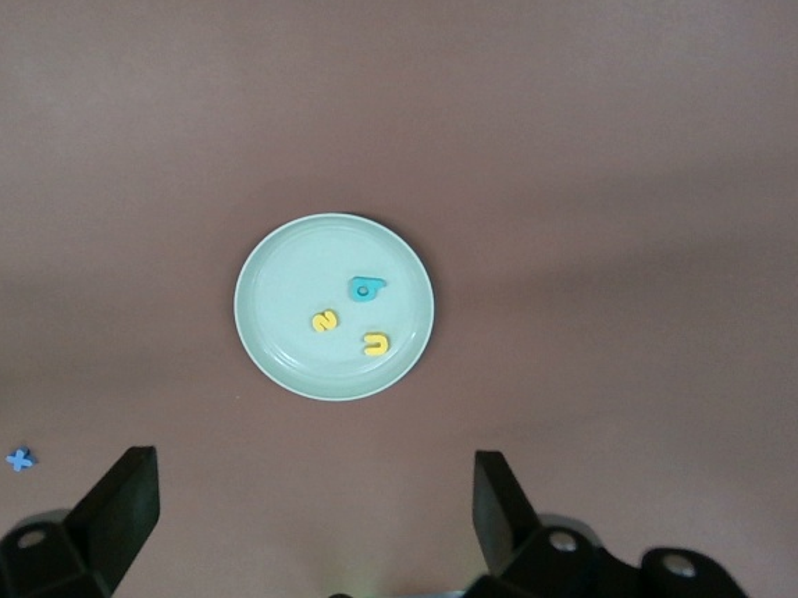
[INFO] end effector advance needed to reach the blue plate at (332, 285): 15 in.
